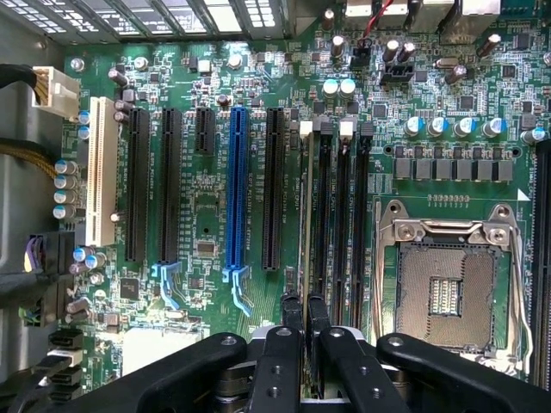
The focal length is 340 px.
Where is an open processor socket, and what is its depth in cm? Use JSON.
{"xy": [448, 287], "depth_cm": 18.2}
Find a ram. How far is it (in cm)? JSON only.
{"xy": [305, 216], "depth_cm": 19.1}
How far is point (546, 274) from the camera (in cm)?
17.6
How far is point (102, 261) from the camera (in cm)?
20.5
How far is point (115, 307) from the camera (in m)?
0.21
